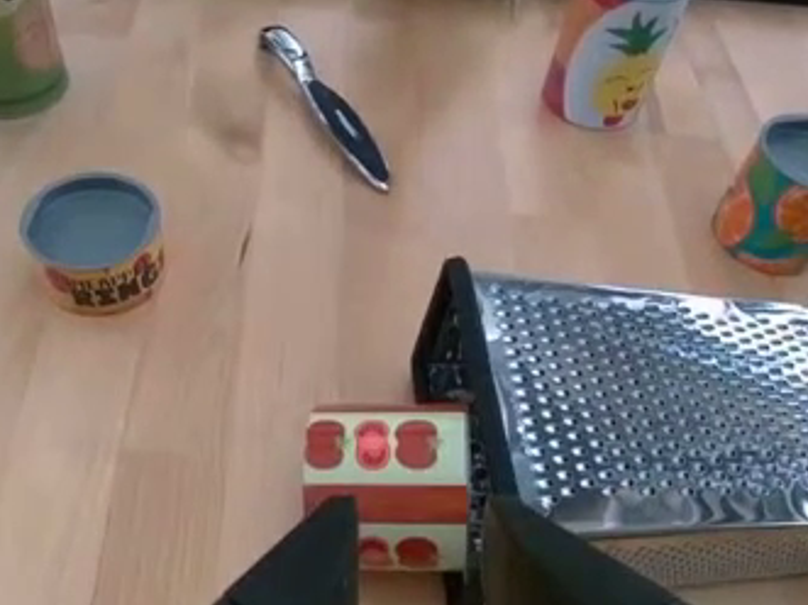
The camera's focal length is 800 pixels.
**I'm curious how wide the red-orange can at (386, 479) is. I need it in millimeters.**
Something like 56 mm.

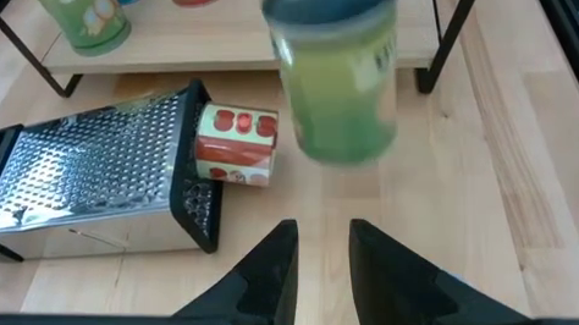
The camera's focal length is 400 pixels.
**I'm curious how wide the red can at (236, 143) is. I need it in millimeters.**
Something like 59 mm.

